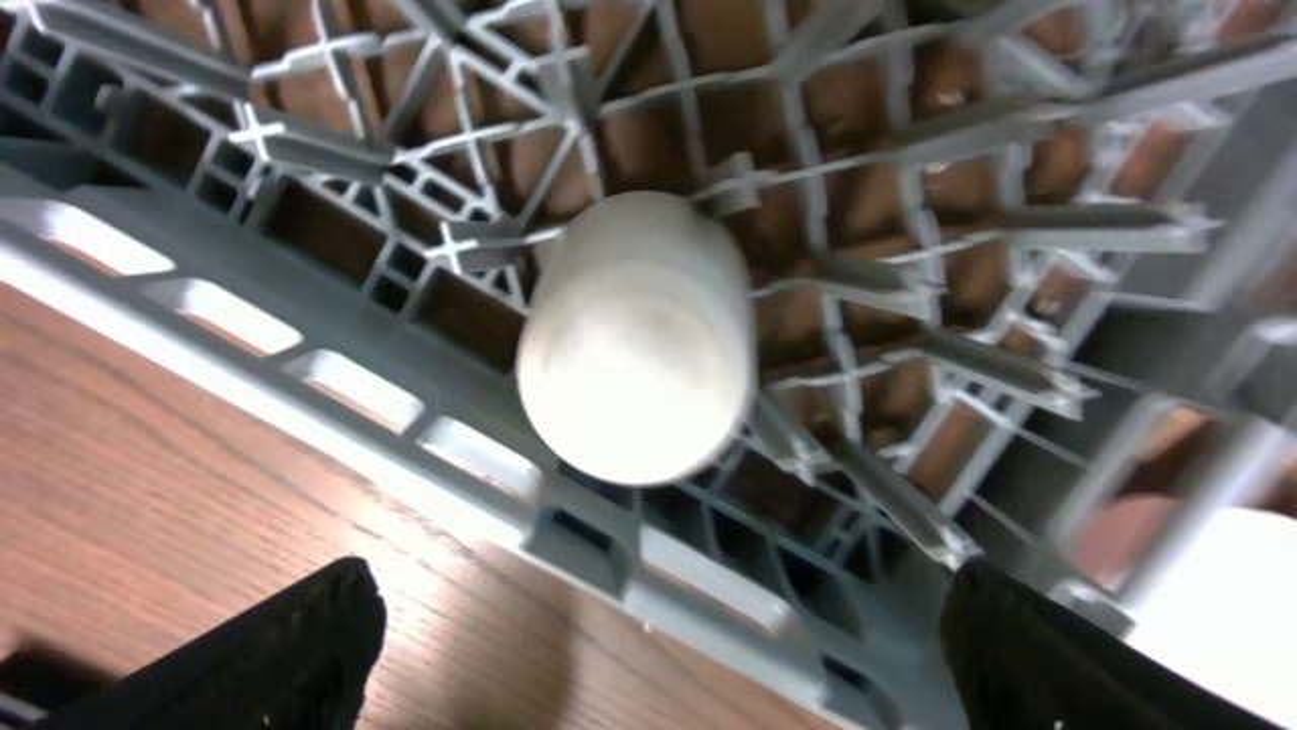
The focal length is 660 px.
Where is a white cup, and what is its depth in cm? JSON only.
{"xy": [637, 351], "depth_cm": 15.3}
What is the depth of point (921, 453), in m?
0.265
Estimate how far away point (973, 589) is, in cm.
8.7
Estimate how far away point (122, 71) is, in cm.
21.6
